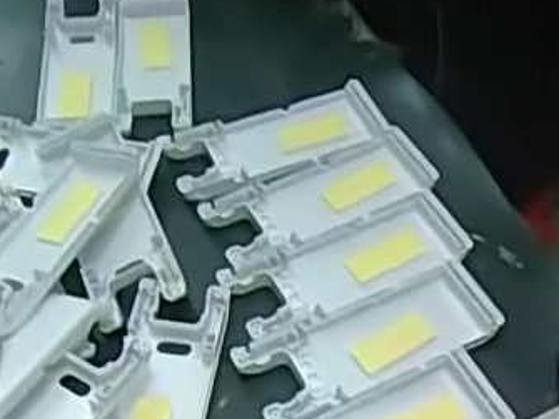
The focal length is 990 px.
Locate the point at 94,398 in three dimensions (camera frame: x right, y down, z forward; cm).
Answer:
(-7.0, 7.1, 37.2)

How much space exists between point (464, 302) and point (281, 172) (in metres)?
0.109

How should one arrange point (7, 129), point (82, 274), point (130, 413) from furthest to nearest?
point (7, 129), point (82, 274), point (130, 413)

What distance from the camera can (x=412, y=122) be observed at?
471mm

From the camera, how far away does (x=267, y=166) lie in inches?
18.40

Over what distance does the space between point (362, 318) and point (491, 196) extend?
0.082 meters

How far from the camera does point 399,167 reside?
46.5cm

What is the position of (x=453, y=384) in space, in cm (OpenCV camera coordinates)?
(6.8, 6.9, 38.9)

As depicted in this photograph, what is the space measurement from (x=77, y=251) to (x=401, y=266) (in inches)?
5.47

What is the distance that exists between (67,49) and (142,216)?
0.477ft

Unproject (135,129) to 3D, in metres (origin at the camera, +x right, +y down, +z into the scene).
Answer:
(-0.072, -0.040, 0.499)

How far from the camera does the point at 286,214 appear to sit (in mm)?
448

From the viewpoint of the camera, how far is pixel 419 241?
439 mm

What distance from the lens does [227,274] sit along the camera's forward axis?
1.374ft

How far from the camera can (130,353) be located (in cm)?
38.1

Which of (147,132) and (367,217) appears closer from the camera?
(367,217)

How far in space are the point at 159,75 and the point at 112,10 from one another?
57 millimetres

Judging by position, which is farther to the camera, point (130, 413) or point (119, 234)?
point (119, 234)

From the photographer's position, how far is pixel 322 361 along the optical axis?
15.79 inches

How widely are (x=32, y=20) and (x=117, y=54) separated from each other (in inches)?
2.20

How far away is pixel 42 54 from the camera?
0.528 metres

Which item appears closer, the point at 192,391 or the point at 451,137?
the point at 192,391

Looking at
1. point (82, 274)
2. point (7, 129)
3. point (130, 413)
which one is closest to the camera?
point (130, 413)
